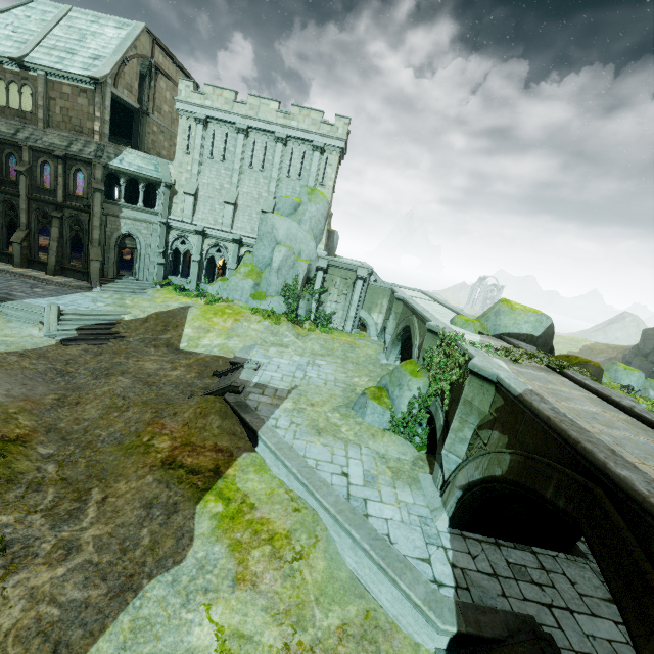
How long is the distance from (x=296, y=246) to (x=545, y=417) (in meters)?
22.7

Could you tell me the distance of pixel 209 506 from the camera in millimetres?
10062

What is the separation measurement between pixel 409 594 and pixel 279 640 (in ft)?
10.2

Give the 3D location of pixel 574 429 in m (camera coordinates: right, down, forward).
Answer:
(4.87, 2.02, 6.43)

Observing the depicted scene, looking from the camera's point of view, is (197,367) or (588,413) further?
(197,367)

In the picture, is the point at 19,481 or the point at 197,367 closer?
the point at 19,481

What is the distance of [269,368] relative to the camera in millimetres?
18531

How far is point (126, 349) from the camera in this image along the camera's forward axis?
62.0 ft

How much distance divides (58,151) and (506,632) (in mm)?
34853

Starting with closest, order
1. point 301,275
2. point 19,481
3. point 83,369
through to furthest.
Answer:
point 19,481 < point 83,369 < point 301,275

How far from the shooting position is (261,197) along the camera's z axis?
1090 inches

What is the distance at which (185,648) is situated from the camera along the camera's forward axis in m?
6.82

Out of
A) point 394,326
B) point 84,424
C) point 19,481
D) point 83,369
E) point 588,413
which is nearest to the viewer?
point 588,413

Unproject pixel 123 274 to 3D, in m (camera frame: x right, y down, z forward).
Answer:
(-17.91, -4.62, 28.73)

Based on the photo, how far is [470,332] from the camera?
635 inches

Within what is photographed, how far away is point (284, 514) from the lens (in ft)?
33.0

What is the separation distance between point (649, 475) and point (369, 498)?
7.18m

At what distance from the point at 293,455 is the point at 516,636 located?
731 cm

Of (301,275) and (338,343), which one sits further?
(301,275)

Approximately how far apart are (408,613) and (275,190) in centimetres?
2759

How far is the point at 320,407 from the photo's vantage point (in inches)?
611

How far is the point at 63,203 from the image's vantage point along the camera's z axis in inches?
965

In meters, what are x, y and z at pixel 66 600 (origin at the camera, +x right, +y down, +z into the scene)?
(-5.75, 6.04, 7.23)
